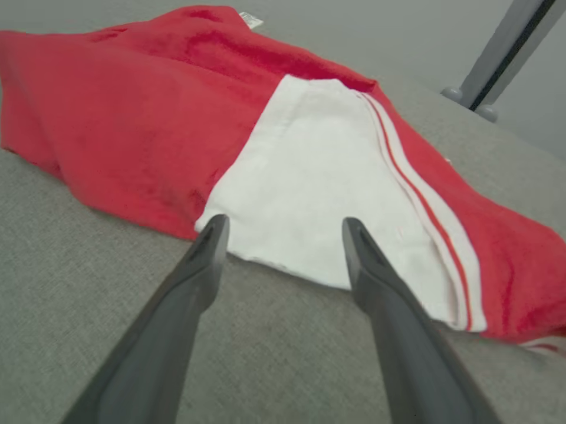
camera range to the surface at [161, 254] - 157 millimetres
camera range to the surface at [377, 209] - 148 millimetres
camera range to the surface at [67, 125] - 165 millimetres
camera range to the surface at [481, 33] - 437 millimetres
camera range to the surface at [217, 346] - 137 millimetres
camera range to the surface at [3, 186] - 174 millimetres
